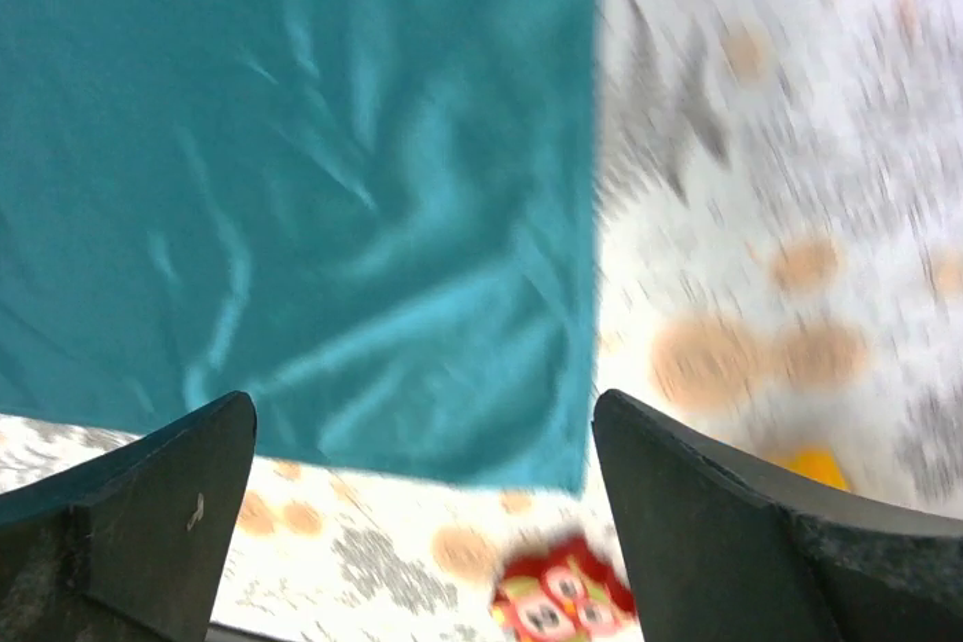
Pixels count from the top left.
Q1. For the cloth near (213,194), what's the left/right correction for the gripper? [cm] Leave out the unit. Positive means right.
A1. -10.9

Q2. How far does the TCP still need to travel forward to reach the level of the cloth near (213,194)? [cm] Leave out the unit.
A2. 16.6

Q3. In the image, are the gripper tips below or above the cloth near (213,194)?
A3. below

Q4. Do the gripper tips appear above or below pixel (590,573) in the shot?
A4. above

